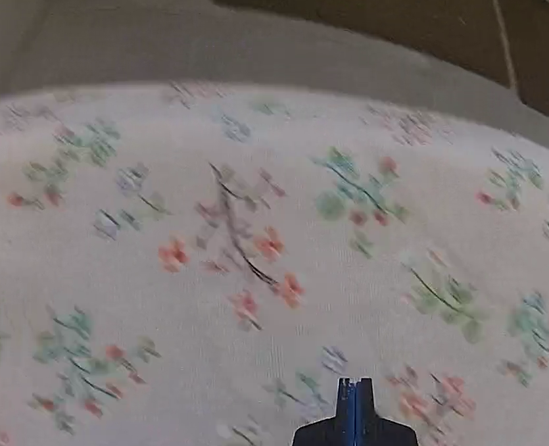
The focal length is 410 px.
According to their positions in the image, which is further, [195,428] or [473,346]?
[473,346]

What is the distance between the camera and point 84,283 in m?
0.14

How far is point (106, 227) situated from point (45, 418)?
7.8cm

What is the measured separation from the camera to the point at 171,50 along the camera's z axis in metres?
0.49

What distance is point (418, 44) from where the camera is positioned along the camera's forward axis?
568 millimetres

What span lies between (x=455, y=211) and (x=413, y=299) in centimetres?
4.4

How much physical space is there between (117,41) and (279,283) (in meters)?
0.49

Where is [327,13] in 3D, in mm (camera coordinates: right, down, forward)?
(64, -319, 553)

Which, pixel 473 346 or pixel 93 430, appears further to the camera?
pixel 473 346

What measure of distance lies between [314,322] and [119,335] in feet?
0.24

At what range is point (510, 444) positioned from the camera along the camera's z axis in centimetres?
14.8

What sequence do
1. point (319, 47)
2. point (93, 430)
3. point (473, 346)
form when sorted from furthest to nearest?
point (319, 47), point (473, 346), point (93, 430)

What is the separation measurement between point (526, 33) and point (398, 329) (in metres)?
0.80

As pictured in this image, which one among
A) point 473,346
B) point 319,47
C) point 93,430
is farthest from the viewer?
point 319,47

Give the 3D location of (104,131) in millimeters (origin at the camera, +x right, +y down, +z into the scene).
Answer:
(-72, -40, 157)

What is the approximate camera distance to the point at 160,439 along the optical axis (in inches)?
5.18

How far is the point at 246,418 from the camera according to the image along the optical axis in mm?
138

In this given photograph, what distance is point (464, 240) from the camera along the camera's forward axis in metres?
0.16

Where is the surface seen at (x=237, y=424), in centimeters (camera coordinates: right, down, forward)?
(-1.6, 7.3, 13.7)

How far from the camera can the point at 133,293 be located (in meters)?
0.14

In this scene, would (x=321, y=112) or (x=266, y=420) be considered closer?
(x=266, y=420)

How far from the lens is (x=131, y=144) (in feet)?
0.51

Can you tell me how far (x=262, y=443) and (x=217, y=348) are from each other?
0.04 m
